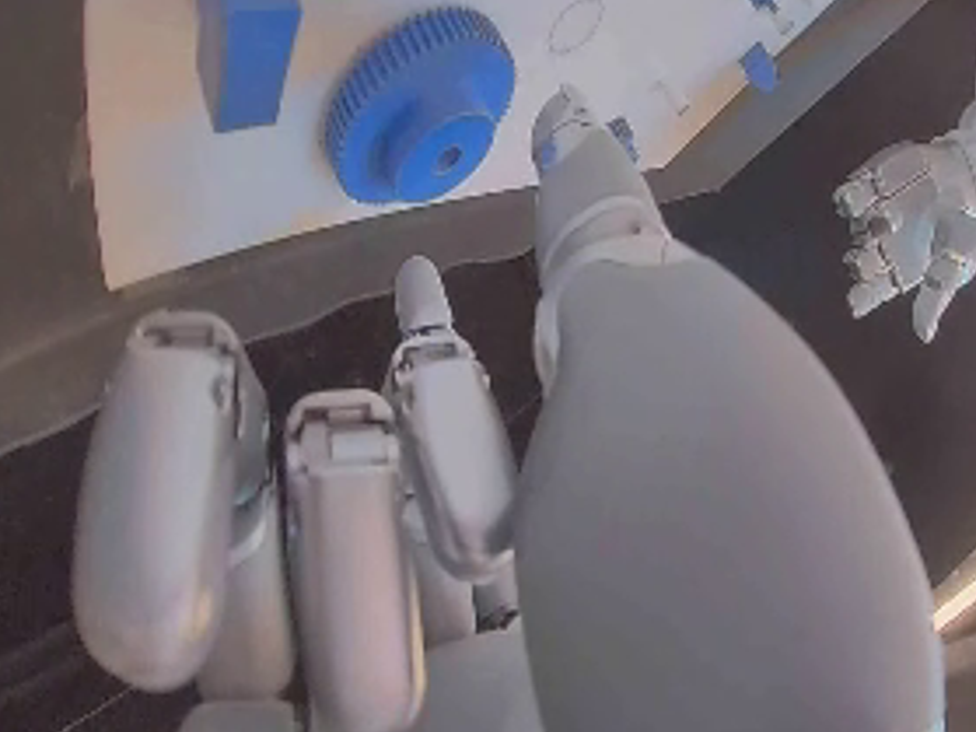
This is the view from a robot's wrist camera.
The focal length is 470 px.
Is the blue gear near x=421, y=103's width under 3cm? No
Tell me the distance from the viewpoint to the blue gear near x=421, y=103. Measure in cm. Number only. 11.8
